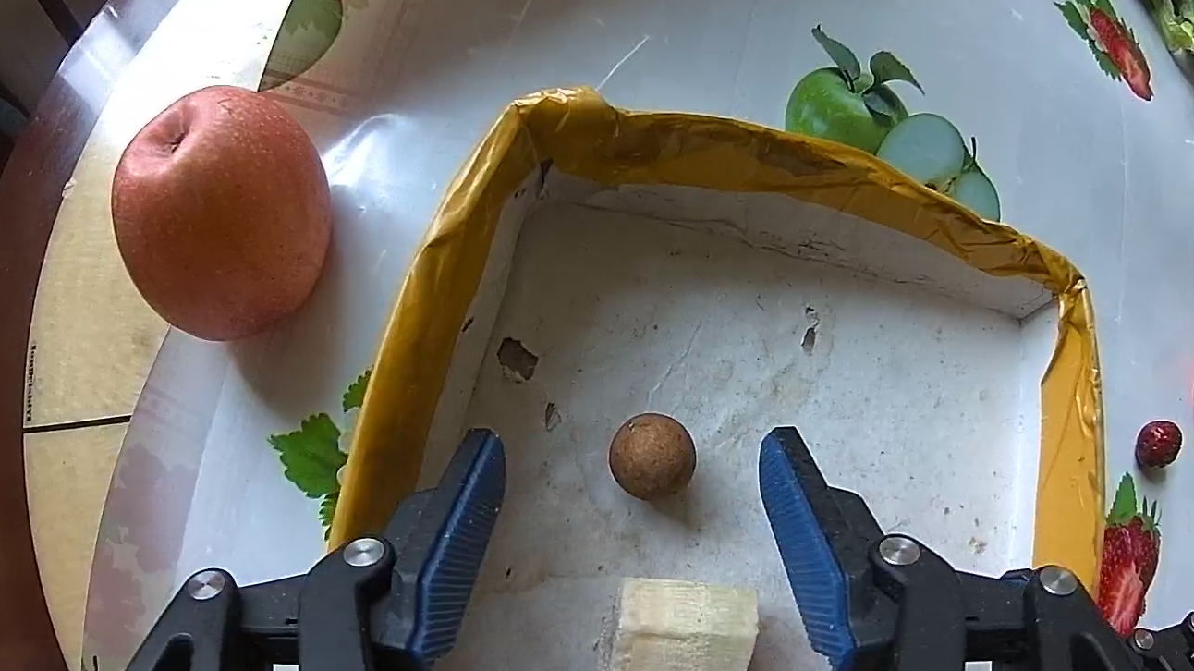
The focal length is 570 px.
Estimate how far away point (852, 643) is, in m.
0.061
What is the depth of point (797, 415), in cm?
15.5
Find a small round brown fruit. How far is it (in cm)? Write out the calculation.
Location: (651, 456)
Endpoints: (608, 457), (696, 457)
Size in pixels = 696 − 608 = 88 px
Real size ≈ 2.1 cm
Distance from the camera = focal length × real size / size in pixels = 570 × 2.1 / 88 = 13.6 cm
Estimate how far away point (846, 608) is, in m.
0.067
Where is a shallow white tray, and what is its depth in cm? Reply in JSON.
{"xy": [1071, 371], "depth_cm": 13.9}
